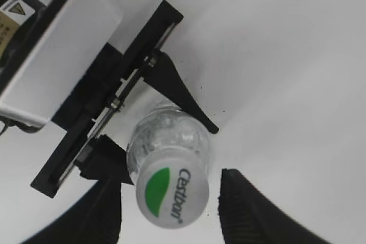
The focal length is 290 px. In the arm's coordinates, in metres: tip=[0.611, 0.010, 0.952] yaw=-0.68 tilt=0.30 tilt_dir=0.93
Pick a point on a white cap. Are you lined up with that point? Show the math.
White cap: pixel (172, 187)
Spot straight below the gripper: (172, 192)
Gap right in the picture ≈ 0.000 m
Gap up in the picture ≈ 0.003 m
Picture right, in the arm's axes = (cos(yaw), sin(yaw)) = (cos(-0.68), sin(-0.68)) = (0.778, -0.629)
Picture up, in the arm's axes = (-sin(yaw), cos(yaw)) = (0.629, 0.778)
Move = gap right × picture right + gap up × picture up = 0.000 × (0.778, -0.629) + 0.003 × (0.629, 0.778) = (0.002, 0.002) m
Target = tip + move = (0.611, 0.010) + (0.002, 0.002) = (0.613, 0.012) m
Length of the move = √(0.002² + 0.002²) = 0.003 m
Lined up (within 0.02 m)? 0.003 < 0.02, so yes
